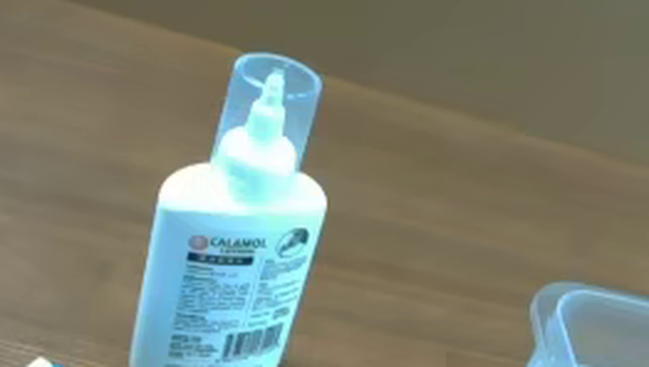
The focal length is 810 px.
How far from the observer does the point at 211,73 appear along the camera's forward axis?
572mm

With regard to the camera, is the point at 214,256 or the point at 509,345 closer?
the point at 214,256

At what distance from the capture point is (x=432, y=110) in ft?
2.023

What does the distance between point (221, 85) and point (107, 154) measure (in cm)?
13.0

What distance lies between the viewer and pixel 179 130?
0.493m

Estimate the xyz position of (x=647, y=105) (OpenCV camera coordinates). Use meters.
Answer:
(0.252, -0.061, 0.613)

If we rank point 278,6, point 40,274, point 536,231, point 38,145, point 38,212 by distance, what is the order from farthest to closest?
point 278,6, point 536,231, point 38,145, point 38,212, point 40,274

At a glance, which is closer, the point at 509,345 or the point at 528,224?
the point at 509,345

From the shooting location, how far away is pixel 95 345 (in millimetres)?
330

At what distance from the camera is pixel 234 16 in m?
0.604

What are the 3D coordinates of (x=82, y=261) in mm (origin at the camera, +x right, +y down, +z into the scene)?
(-109, 35, 371)

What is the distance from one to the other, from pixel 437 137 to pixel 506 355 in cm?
22.3

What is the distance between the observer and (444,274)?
17.20 inches

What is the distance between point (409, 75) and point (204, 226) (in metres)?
0.374

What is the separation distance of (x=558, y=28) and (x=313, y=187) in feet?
1.185

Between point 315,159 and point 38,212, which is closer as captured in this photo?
point 38,212

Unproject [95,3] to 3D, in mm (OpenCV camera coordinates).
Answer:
(-169, -134, 609)

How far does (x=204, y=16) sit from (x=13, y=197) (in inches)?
9.96

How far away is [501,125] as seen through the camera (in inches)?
24.72

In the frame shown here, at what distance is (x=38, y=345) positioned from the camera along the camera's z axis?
323 mm

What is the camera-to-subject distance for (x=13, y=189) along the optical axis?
402 millimetres

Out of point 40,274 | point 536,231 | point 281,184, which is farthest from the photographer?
point 536,231

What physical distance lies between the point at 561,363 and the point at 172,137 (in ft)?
0.997
